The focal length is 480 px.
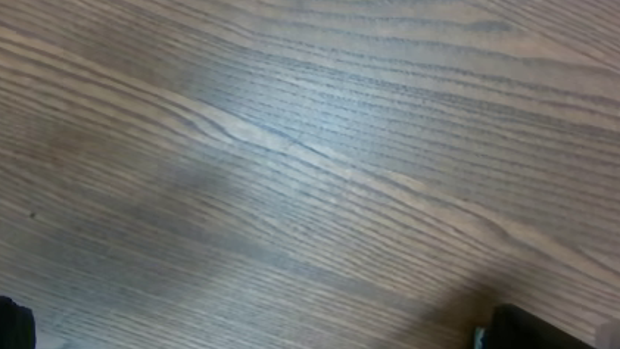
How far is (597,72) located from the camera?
346 millimetres

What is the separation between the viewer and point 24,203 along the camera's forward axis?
26.1cm

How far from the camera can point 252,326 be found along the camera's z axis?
0.301 m

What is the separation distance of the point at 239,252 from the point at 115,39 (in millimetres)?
148

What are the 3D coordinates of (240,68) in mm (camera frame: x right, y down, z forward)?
(-42, -64, 285)

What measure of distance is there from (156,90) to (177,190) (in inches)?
2.40

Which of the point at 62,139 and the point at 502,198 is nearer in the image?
the point at 62,139

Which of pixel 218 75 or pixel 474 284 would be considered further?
pixel 474 284

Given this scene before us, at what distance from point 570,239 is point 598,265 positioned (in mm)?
30

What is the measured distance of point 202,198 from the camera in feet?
0.940

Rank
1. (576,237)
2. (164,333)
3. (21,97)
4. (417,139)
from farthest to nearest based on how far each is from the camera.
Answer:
1. (576,237)
2. (417,139)
3. (164,333)
4. (21,97)

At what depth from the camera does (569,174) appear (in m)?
0.347

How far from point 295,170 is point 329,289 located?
80 mm

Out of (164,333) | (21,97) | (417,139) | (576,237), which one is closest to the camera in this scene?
(21,97)

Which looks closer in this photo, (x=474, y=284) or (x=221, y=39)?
(x=221, y=39)

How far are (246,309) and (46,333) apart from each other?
0.396ft

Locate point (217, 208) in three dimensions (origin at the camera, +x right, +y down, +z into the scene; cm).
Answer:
(-5.7, 2.1, 28.9)

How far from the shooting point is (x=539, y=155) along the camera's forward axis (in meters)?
0.340

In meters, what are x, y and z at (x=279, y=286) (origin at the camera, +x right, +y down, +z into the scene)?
(-0.020, 0.070, 0.303)

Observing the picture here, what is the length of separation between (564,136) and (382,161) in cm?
13.1

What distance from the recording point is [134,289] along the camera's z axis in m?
0.281

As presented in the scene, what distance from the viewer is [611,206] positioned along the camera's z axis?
14.07 inches

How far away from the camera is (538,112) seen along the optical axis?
1.106 feet
